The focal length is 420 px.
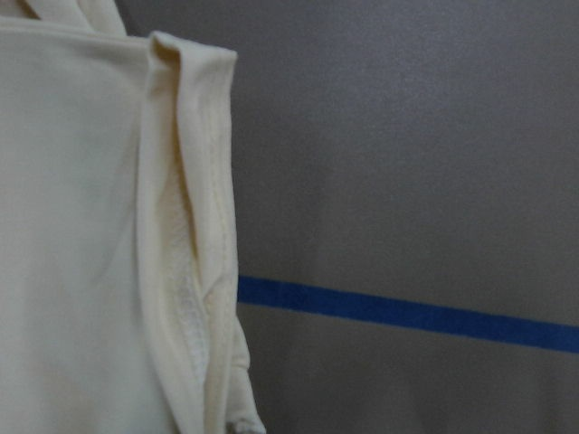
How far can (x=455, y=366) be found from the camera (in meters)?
0.156

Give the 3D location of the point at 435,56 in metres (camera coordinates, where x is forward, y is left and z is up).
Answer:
(0.162, -0.056, 0.062)

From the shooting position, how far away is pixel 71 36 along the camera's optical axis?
134 mm

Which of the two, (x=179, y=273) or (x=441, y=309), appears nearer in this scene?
(x=179, y=273)

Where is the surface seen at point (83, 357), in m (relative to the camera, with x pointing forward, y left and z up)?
(0.139, 0.069, -0.047)

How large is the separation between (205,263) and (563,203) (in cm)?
13.6

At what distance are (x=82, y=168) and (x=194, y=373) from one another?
7.7cm

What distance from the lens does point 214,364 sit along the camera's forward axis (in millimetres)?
136

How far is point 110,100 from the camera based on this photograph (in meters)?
0.138

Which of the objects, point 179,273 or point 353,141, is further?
point 353,141

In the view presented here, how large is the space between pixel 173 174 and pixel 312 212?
52mm

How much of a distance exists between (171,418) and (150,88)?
0.107 meters

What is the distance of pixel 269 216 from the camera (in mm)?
156

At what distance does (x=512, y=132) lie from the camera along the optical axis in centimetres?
16.2

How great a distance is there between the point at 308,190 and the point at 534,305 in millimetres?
96

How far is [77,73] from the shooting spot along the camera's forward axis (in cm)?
13.6

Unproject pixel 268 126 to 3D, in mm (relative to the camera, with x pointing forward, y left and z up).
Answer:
(158, 8, 34)

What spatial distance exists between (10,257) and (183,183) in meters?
0.064

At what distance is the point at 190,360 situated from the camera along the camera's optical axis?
0.442ft

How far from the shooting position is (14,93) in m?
0.137
